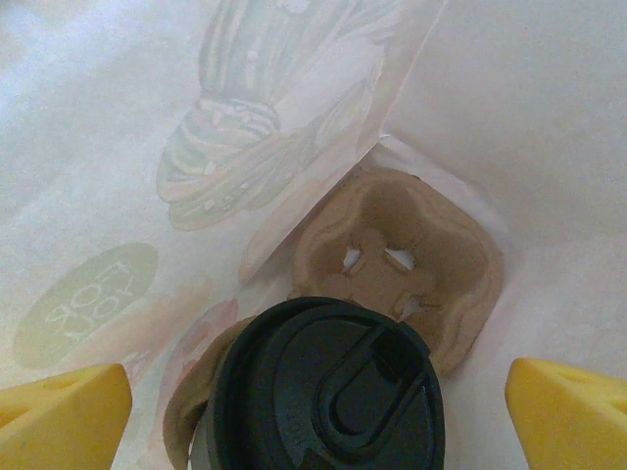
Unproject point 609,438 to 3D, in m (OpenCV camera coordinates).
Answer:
(0.049, 0.034, 0.063)

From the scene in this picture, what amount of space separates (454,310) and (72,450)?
0.231 m

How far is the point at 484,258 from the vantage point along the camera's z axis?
26.3 centimetres

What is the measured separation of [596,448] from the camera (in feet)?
0.217

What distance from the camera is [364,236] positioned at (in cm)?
26.1

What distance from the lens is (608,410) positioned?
0.065 meters

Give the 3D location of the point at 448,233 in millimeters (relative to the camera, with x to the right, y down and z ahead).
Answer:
(92, -1, 263)

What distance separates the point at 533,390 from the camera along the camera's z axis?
0.274 feet

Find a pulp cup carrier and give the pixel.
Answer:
(431,246)

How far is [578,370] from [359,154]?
0.204 metres

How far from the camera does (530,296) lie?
25.6 cm

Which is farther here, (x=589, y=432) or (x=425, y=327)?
(x=425, y=327)

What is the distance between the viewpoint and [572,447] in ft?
0.236

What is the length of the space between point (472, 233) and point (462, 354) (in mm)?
82

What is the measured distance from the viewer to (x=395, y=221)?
0.263 metres

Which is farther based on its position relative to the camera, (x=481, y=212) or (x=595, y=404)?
(x=481, y=212)

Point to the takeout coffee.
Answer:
(328, 376)

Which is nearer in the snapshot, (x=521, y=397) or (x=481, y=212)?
(x=521, y=397)

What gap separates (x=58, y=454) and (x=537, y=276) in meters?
0.276
